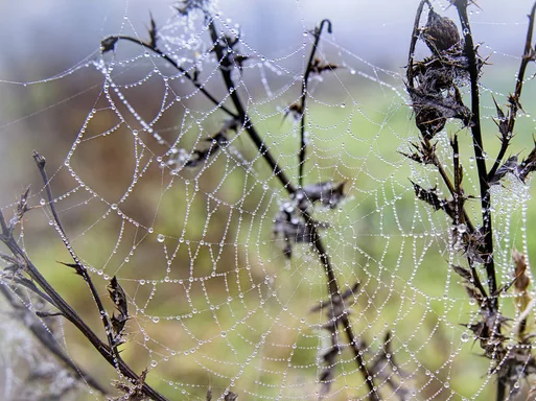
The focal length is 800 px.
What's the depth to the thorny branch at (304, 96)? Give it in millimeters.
451 mm

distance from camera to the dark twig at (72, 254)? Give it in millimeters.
357 mm

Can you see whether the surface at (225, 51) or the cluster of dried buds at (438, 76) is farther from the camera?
the surface at (225, 51)

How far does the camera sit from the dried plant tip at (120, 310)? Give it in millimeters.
349 mm

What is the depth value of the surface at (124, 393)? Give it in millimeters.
357 mm

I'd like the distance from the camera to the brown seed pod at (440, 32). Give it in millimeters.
351 mm

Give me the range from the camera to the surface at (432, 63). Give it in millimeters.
352 mm

